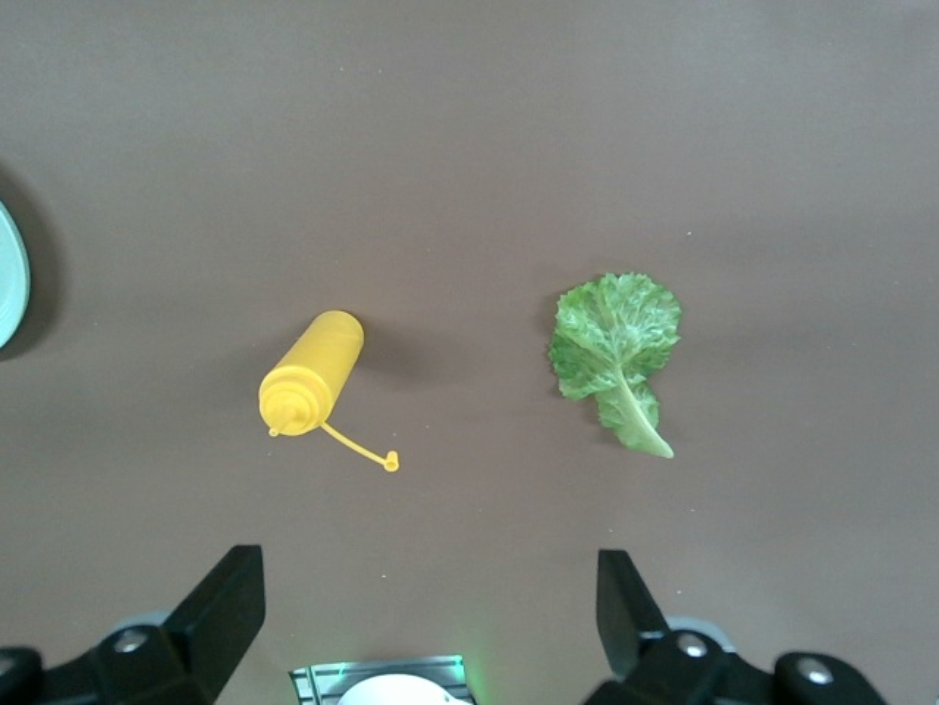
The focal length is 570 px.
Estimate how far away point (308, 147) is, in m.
0.441
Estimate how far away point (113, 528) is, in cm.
56.8
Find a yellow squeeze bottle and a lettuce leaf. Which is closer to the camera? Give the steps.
Yellow squeeze bottle: at (298, 392), depth ≈ 35.6 cm
Lettuce leaf: at (614, 337), depth ≈ 48.5 cm
Comparison: 35.6 < 48.5
Closer to the camera: yellow squeeze bottle
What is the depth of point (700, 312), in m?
0.499
